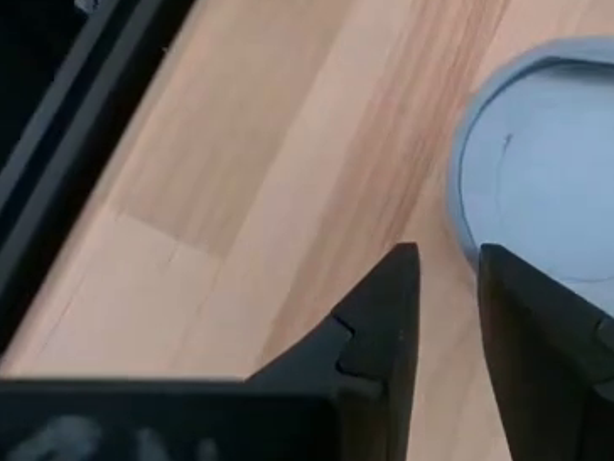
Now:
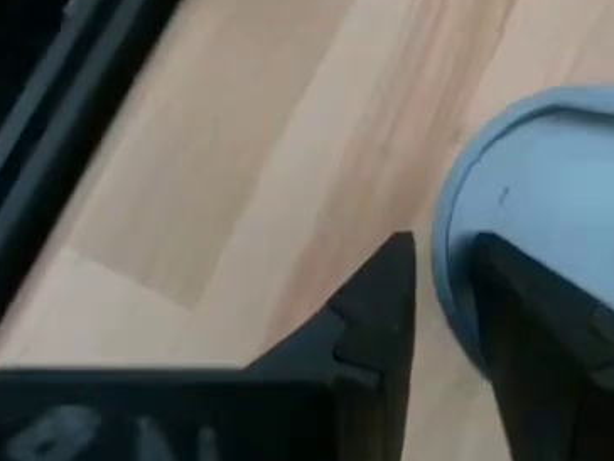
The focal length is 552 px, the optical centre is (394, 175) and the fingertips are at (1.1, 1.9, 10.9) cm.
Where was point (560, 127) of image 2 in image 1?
[558, 77]
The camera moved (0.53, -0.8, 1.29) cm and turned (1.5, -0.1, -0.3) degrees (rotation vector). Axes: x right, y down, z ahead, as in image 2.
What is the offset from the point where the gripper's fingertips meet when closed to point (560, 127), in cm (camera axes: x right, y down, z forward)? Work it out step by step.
Same point in image 1: (558, 77)
Lens distortion: small
With the camera's turn undone = (558, 77) rotated by (-1.5, 0.1, 0.3) degrees = (559, 93)
Disparity in y = 93 - 127 = -34 px
Pixels from centre = 93 - 175 = -82 px
Depth = (focal length * move down - pixels from centre * move ahead) / disparity = (552 * (-0.8) - (-82) * 1.29) / (-34) = (-441.6 - (-105.78)) / (-34) = -335.82 / (-34) = 9.9 cm
Right of the camera = (x - centre x) * depth / focal length = (560 - 394) * 9.9 / 552 = 3.0 cm
Down from the camera = (y - centre y) * depth / focal length = (127 - 175) * 9.9 / 552 = -0.9 cm
Offset = (right, down, depth) - fingertips = (3.0, -0.9, 9.9) - (1.1, 1.9, 10.9) = (1.9, -2.8, -1.0) cm
Between the fingers? no
